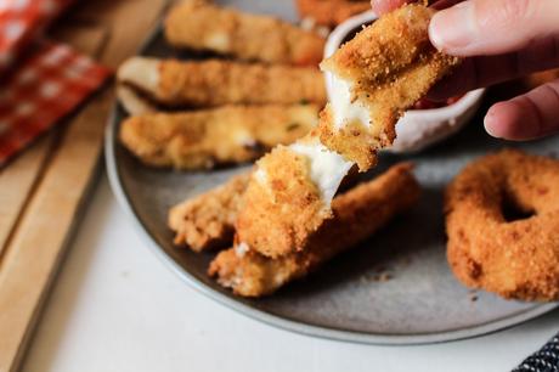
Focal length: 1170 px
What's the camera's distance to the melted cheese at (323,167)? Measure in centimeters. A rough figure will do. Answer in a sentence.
Its depth is about 38 cm.
